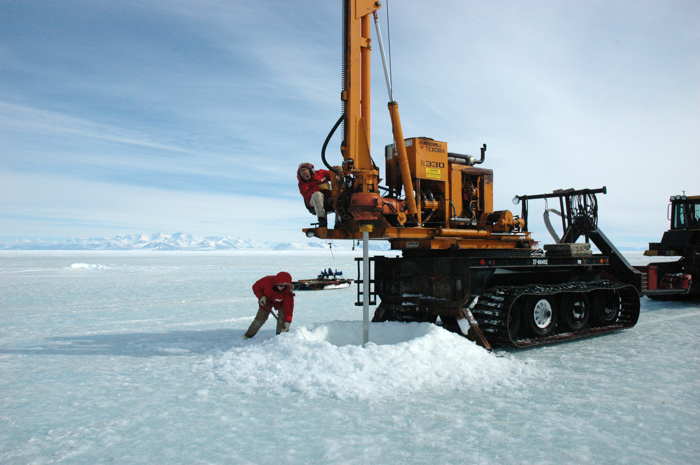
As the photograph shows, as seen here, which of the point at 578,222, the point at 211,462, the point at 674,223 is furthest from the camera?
the point at 674,223

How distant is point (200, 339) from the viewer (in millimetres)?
8523

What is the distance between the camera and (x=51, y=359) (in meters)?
7.19

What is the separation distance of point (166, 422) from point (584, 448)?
3.68 m

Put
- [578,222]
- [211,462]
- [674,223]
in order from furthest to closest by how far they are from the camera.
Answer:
[674,223] → [578,222] → [211,462]

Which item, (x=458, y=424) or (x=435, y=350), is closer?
(x=458, y=424)

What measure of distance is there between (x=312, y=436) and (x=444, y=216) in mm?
4532

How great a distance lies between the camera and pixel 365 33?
712cm

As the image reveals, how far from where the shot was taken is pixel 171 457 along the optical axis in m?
3.80

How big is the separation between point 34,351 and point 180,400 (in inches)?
160

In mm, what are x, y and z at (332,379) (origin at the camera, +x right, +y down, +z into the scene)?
(-202, 1665, 5504)

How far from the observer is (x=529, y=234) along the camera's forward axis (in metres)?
8.96

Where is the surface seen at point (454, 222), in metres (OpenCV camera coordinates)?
(1.69, -0.17, 7.81)

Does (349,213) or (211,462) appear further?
(349,213)

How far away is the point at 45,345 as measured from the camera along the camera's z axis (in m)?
8.18

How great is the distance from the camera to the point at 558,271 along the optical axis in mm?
9031

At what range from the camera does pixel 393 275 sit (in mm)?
8523

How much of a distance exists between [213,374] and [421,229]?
11.8ft

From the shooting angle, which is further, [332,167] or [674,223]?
[674,223]

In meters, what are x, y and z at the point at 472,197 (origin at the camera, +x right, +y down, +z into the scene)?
(2.10, -0.60, 8.31)

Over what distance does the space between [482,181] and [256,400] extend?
5445mm

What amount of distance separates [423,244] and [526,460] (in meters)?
4.11

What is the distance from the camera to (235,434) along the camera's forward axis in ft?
13.9
